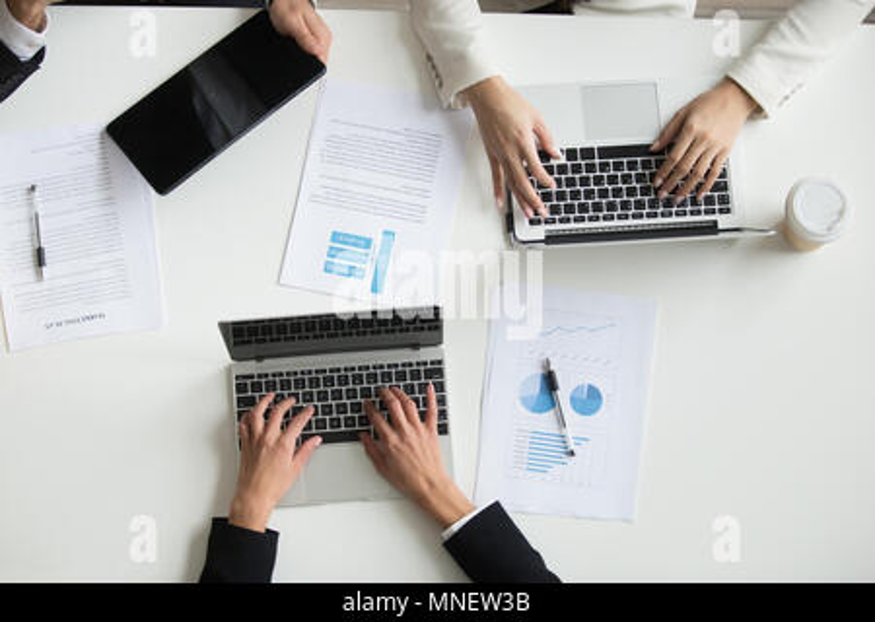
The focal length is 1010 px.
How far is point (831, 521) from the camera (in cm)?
131.4
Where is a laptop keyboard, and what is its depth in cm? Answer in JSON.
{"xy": [343, 393], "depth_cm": 130.9}
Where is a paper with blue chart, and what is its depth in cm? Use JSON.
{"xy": [588, 401], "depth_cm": 132.4}
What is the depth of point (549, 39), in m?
1.364
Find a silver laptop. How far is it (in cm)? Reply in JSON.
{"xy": [621, 170], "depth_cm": 130.7}
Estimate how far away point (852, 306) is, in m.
1.342
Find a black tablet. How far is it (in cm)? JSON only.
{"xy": [212, 102], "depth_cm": 131.3}
